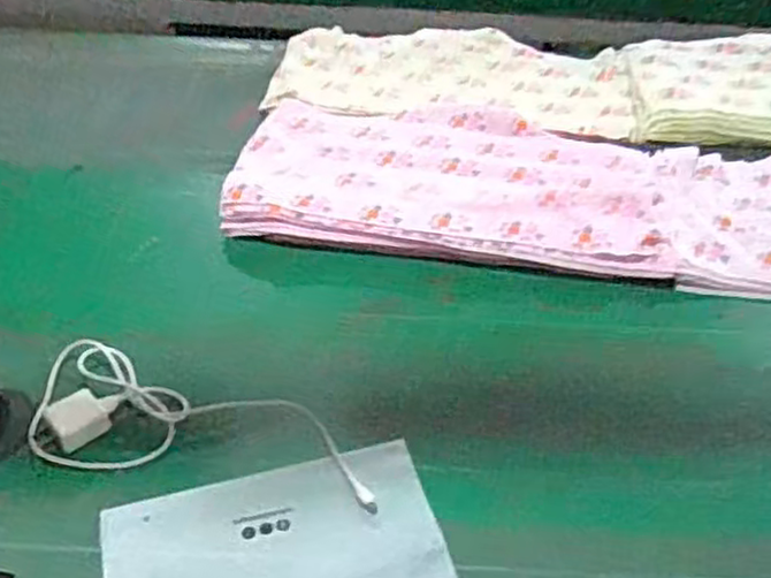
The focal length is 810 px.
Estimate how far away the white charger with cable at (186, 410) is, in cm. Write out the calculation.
Edges: (28, 444), (374, 495)
Actual size ≈ 29.5 cm
Size in pixels = √((374 − 28)² + (495 − 444)²) = 350 px
Depth = focal length × actual size ÷ size in pixels = 810 × 29.5 ÷ 350 = 68.3 cm
